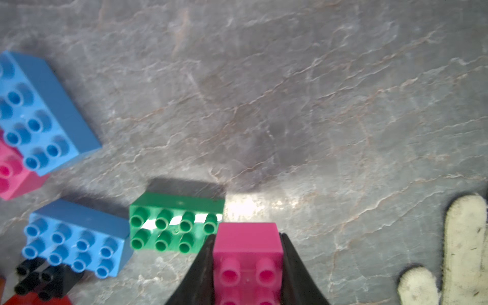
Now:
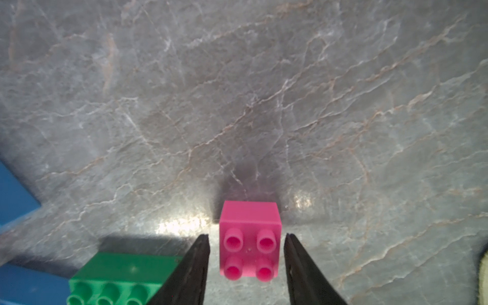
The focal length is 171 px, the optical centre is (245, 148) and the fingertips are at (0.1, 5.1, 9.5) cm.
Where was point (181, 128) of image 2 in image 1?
[231, 89]
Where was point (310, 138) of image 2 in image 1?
[329, 105]
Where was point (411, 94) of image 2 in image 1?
[403, 78]
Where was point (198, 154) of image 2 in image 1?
[242, 111]
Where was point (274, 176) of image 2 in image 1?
[299, 134]
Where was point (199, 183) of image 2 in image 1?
[239, 136]
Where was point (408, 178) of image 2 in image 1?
[397, 142]
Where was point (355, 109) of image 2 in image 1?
[363, 86]
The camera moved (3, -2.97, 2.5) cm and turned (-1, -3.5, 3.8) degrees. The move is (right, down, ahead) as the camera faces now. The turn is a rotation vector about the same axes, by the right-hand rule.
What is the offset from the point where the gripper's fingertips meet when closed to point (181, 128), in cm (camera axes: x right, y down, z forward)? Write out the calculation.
Same point in image 1: (231, 89)
Lens distortion: small
Without the rotation = (231, 89) rotated by (1, 3.5, -3.8) degrees = (237, 87)
Shift in x = 237 − 181 = 56 px
Pixels from centre = 237 − 245 = -8 px
Depth = (focal length × move right − pixels from centre × move ahead) ÷ shift = (171 × 3 − (-8) × 2.5) ÷ 56 = (513 − (-20)) ÷ 56 = 533 ÷ 56 = 9.5 cm
Right of the camera = (x − centre x) × depth ÷ focal length = (181 − 245) × 9.5 ÷ 171 = -3.6 cm
Down from the camera = (y − centre y) × depth ÷ focal length = (128 − 148) × 9.5 ÷ 171 = -1.1 cm
From the fingertips = (right, down, depth) − fingertips = (-3.6, -1.1, 9.5) − (0.1, 5.1, 9.5) = (-3.7, -6.2, 0.0) cm
Would closing now pinch that exact spot? no
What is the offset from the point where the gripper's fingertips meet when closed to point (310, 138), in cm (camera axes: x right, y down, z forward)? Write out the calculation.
Same point in image 1: (329, 105)
Lens distortion: small, but non-square pixels can throw off triangulation
Depth ≈ 9.4 cm
Right of the camera = (x − centre x) × depth ÷ focal length = (310 − 245) × 9.4 ÷ 171 = 3.6 cm
Down from the camera = (y − centre y) × depth ÷ focal length = (138 − 148) × 9.4 ÷ 171 = -0.5 cm
From the fingertips = (right, down, depth) − fingertips = (3.6, -0.5, 9.4) − (0.1, 5.1, 9.5) = (3.5, -5.6, -0.1) cm
Would closing now pinch that exact spot? no
